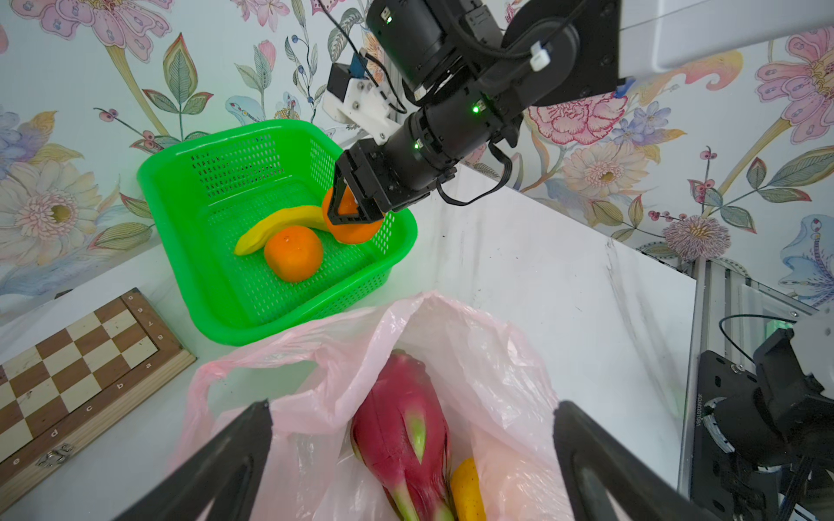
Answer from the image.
Question: Relative to the gripper's current aim, how far over and up or down is the dragon fruit at column 398, row 427? (Unit: meters)
Answer: 0.010 m to the left, 0.146 m down

Question: tool tip to the orange at column 293, row 252, distance please
(Unit: meters)
Answer: about 0.343 m

Question: Along the approach vector, what's the offset from the TCP to the dragon fruit at column 398, row 427? (Unit: meters)
Answer: about 0.098 m

Question: Moving forward 0.2 m along where it's aimed, does the hand stay short of the bag at column 488, row 373? True or false?
Answer: false

Question: To get my fingers lined up with the bag at column 488, row 373, which way and how far do I move sideways? (Unit: meters)
Answer: 0.064 m to the right

